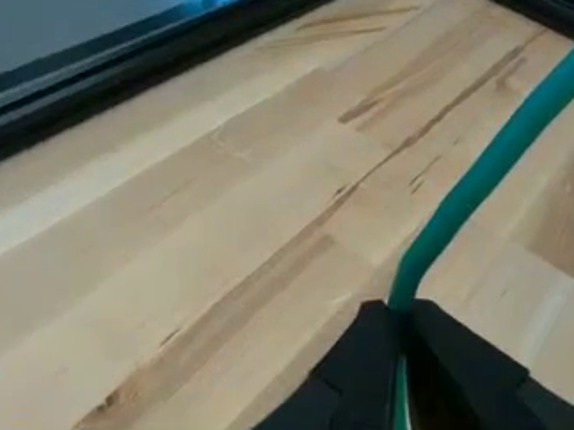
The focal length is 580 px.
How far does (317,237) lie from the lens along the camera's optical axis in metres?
0.303

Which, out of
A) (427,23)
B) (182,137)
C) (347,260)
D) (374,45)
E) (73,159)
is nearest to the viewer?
(347,260)

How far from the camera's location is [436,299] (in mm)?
284

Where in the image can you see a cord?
(398,290)

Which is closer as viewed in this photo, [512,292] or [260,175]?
[512,292]

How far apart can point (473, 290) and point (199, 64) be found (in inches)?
9.16

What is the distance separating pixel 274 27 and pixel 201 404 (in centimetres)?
30.1

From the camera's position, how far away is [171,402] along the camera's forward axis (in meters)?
0.233

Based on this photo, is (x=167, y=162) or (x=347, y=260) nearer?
(x=347, y=260)

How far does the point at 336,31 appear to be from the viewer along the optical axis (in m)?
0.451

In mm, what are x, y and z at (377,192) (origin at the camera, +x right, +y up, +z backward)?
(53, 13, -332)

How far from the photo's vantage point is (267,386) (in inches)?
9.53

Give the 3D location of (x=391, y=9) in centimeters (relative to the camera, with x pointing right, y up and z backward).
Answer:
(9.1, 17.6, -49.1)

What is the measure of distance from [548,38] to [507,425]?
52.0 cm

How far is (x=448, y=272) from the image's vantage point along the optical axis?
0.297 m

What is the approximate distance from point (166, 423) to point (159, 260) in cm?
8.1

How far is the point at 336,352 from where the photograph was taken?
0.080 m

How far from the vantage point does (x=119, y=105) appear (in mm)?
354
